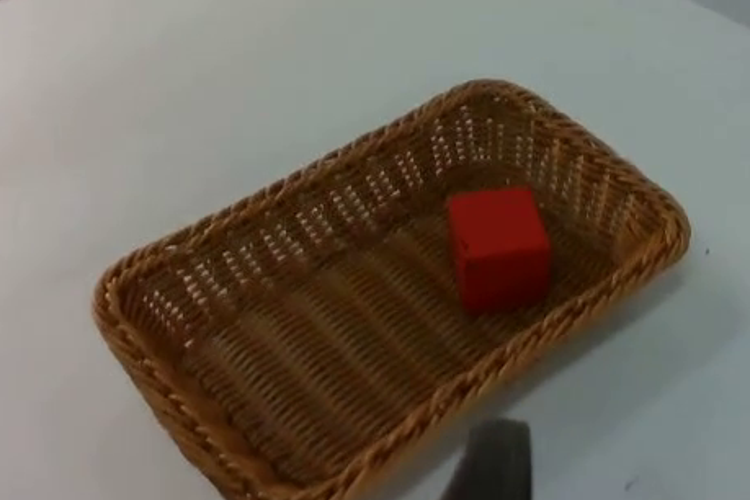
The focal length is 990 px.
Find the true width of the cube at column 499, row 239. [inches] 2.1 inches
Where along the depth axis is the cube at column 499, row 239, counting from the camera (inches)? 21.6 inches
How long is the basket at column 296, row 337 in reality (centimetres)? 29.9 centimetres
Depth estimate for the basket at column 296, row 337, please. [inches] 22.5 inches
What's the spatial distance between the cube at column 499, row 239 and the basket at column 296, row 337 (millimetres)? 131 millimetres
